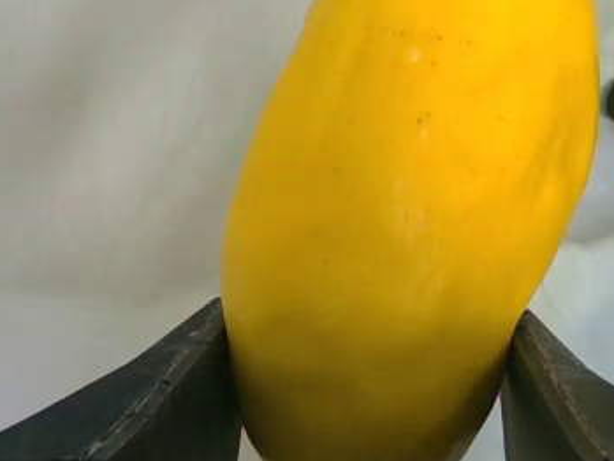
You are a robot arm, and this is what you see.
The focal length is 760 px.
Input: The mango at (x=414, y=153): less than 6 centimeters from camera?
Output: No.
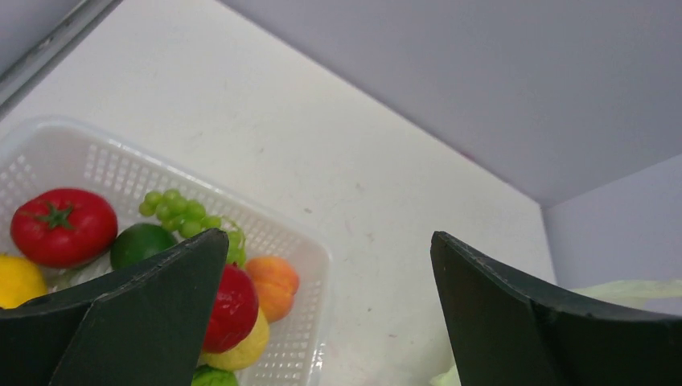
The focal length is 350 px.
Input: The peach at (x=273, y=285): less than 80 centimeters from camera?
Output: Yes.
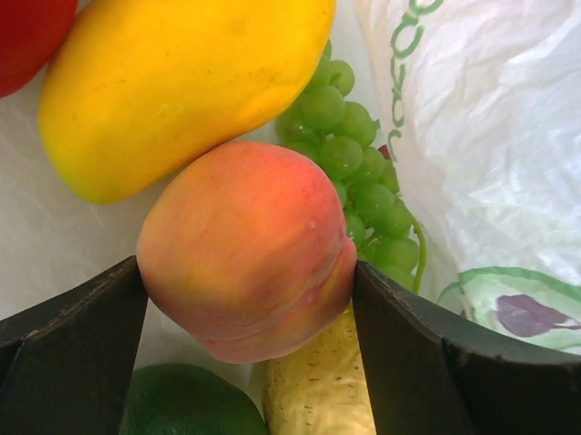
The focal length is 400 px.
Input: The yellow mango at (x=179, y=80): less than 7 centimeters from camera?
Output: No.
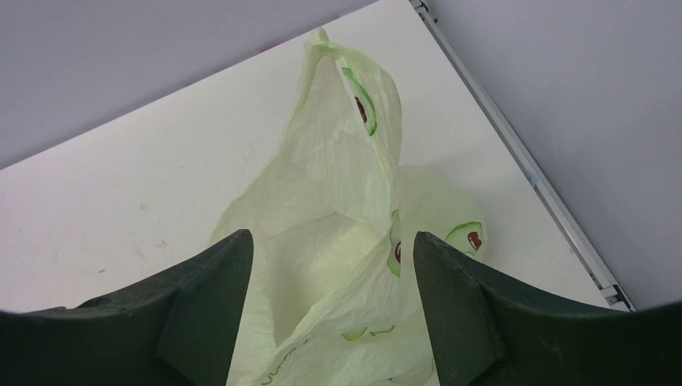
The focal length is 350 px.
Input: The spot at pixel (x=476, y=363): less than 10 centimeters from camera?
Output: Yes.
